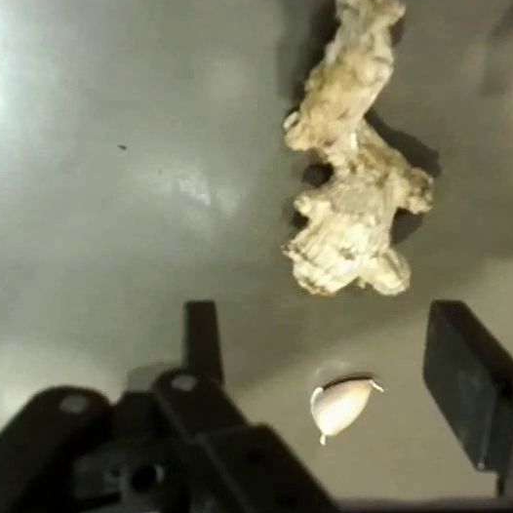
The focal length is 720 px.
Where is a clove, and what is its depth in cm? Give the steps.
Position in the image: (339, 406)
Endpoints: (315, 421), (369, 378)
Apparent span = sqrt((369 - 315)^2 + (421 - 378)^2) = 69 px
True span ≈ 2.9 cm
Depth = focal length * true span / apparent span = 720 * 2.9 / 69 = 30.3 cm
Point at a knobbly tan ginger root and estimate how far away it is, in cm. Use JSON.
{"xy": [351, 153], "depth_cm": 20.8}
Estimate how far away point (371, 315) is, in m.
0.27
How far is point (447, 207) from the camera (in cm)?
24.0
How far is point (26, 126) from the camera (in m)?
0.21
